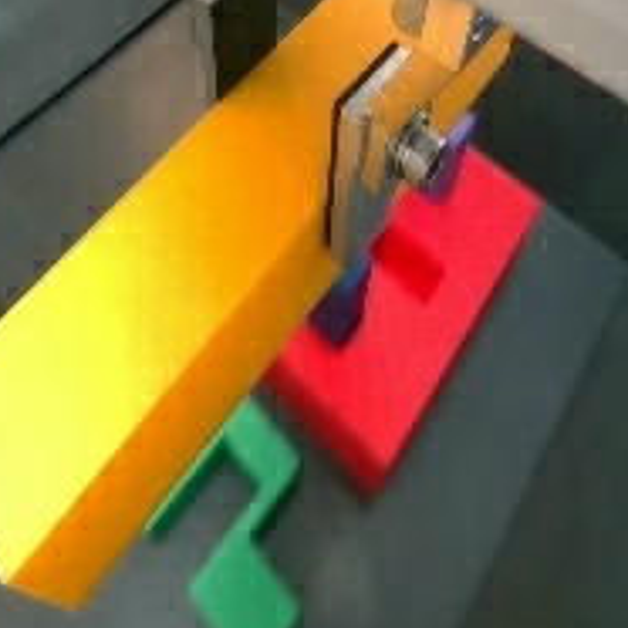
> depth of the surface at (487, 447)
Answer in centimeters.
The camera is 43 centimeters from the surface at (487, 447).
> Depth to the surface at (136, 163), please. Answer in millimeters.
Somewhere near 520 millimeters.
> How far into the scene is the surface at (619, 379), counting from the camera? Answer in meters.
It's 0.43 meters away.
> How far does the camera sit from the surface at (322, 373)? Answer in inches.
The surface at (322, 373) sits about 15 inches away.
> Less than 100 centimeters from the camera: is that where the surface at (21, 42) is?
yes
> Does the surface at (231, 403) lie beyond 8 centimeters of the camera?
yes
